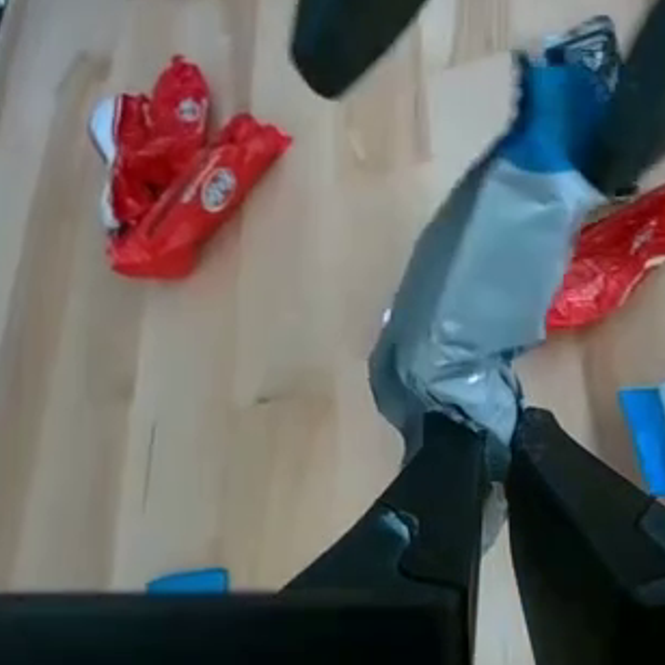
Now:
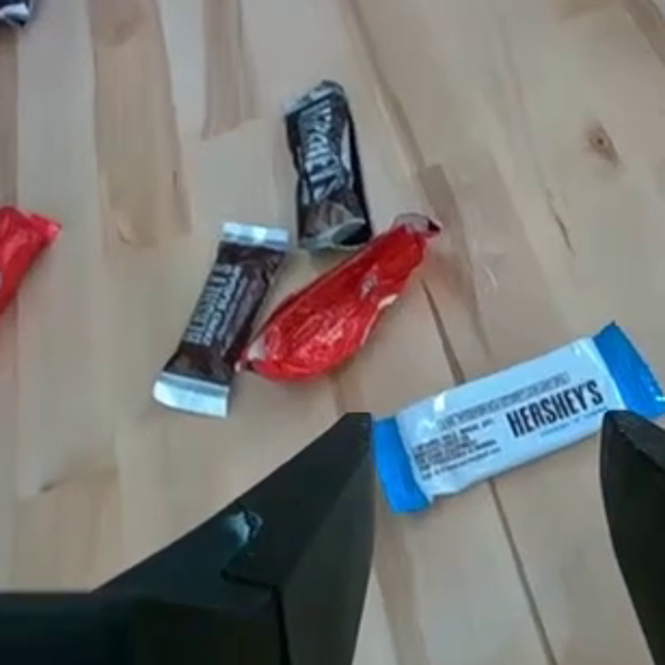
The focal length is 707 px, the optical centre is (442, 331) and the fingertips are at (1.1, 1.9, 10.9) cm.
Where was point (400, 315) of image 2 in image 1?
[664, 279]
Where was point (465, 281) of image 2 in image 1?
out of view
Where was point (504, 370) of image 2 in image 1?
out of view
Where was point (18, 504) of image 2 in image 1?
[232, 411]
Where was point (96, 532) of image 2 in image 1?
[309, 454]
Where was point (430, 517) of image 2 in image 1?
out of view
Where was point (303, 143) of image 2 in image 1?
[568, 80]
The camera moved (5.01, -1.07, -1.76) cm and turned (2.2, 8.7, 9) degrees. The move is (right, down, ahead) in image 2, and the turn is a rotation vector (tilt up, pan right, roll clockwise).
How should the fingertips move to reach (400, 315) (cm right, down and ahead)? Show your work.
Same point in image 1: (664, 279)
Lens distortion: small
Corrected for the turn = (664, 279) rotated by (-2.2, -8.7, -9) degrees = (542, 283)
Shift in x = 542 - 400 = 142 px
Pixels from centre = 542 - 442 = 100 px
Depth = (focal length * move right - pixels from centre * move ahead) / shift = (707 * 5.01 - 100 * (-1.76)) / 142 = (3542.07 - (-176)) / 142 = 3718.07 / 142 = 26.2 cm
Right of the camera = (x - centre x) * depth / focal length = (400 - 442) * 26.2 / 707 = -1.6 cm
Down from the camera = (y - centre y) * depth / focal length = (315 - 331) * 26.2 / 707 = -0.6 cm
From the fingertips = (right, down, depth) - fingertips = (-1.6, -0.6, 26.2) - (1.1, 1.9, 10.9) = (-2.7, -2.5, 15.3) cm
Is that point where the fingertips would close? no
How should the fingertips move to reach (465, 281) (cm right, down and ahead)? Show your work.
Same point in image 1: out of view, so can't triangulate
Depth ≈ 26.0 cm
Right of the camera = (x - centre x) * depth / focal length = (465 - 442) * 26.0 / 707 = 0.8 cm
Down from the camera = (y - centre y) * depth / focal length = (281 - 331) * 26.0 / 707 = -1.8 cm
From the fingertips = (right, down, depth) - fingertips = (0.8, -1.8, 26.0) - (1.1, 1.9, 10.9) = (-0.3, -3.7, 15.1) cm
Is that point where the fingertips would close? no
